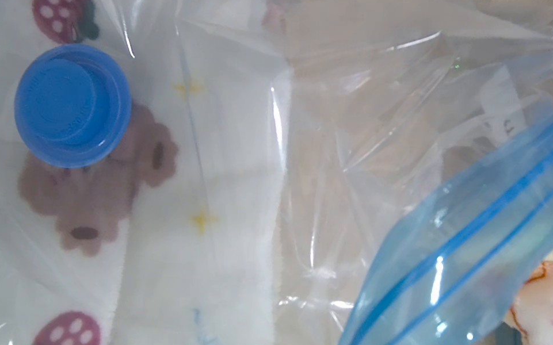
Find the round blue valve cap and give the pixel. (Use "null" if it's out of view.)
<72, 104>

